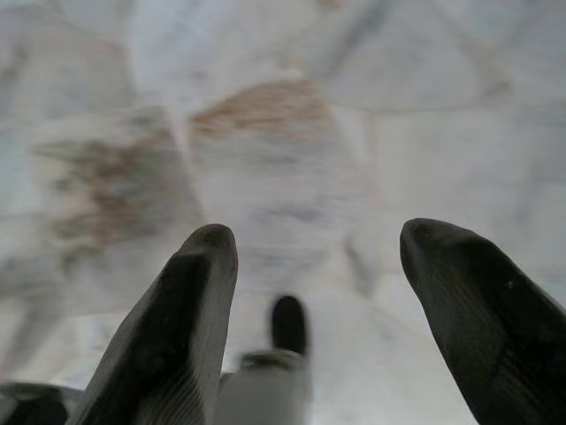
Taking depth into account, the surface at (363, 215) and the surface at (401, 397) are 315mm apart.
The camera sees the surface at (363, 215) at a depth of 664mm.
The distance between the camera and the surface at (5, 165) comes out to 845mm.
Between the surface at (401, 397) and the surface at (402, 47), the one that comes first in depth is the surface at (401, 397).
The depth of the surface at (508, 130) is 787mm.
The distance from the camera to the surface at (2, 113) is 868mm.
Looking through the camera, the surface at (7, 185) is about 836mm away.
The 3D distance between the surface at (508, 130) and the surface at (2, 113) comes to 1192mm.
